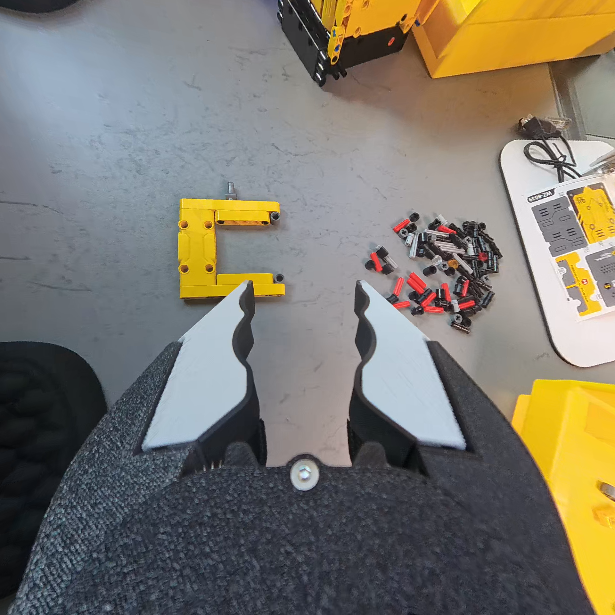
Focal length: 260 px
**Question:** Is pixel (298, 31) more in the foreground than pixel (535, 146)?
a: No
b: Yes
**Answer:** b

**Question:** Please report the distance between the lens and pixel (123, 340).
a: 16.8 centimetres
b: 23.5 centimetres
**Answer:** a

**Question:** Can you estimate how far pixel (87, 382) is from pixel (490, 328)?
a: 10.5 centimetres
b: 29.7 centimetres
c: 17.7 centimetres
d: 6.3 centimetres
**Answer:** b

